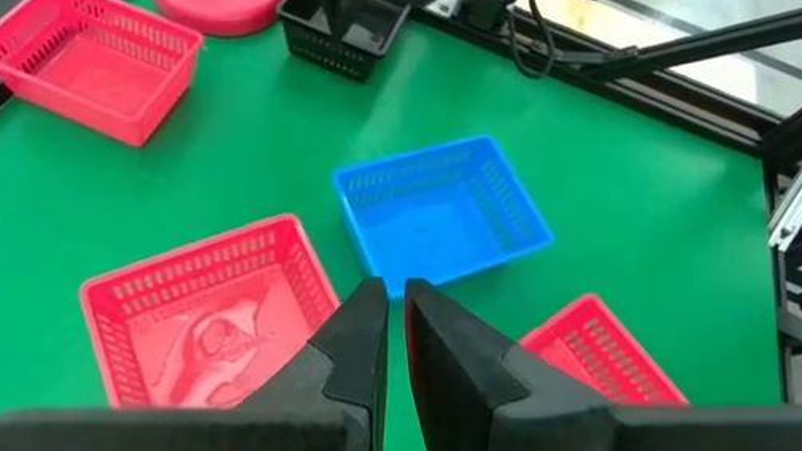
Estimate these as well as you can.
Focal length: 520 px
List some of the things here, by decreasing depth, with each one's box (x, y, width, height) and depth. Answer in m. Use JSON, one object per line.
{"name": "blue plastic basket", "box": [335, 137, 218, 162], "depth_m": 0.468}
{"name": "pink plastic basket", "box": [521, 294, 167, 111], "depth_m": 0.406}
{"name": "pink plastic basket", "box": [81, 214, 257, 194], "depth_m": 0.383}

